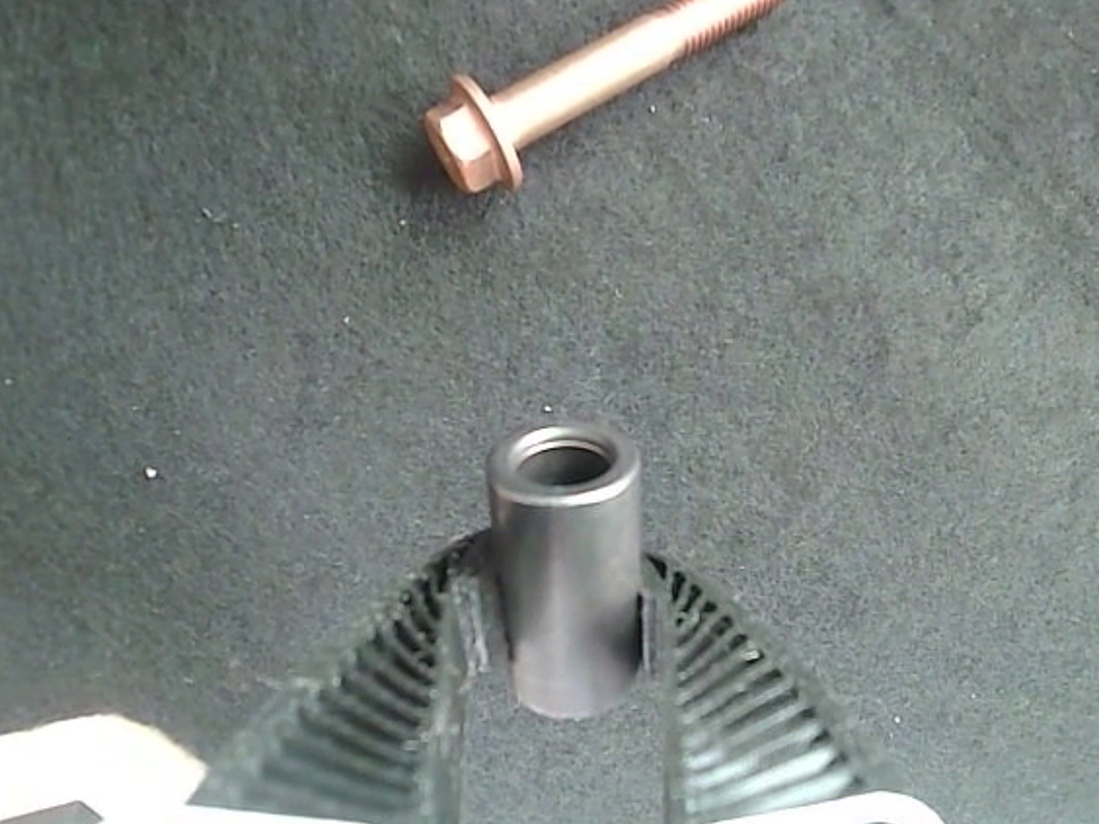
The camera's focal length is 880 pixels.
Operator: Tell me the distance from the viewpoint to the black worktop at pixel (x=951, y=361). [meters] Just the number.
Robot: 0.199
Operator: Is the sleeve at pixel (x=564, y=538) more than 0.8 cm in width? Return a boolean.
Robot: True
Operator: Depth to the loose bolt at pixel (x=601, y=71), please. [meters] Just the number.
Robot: 0.160
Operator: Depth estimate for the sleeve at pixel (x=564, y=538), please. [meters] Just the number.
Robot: 0.106
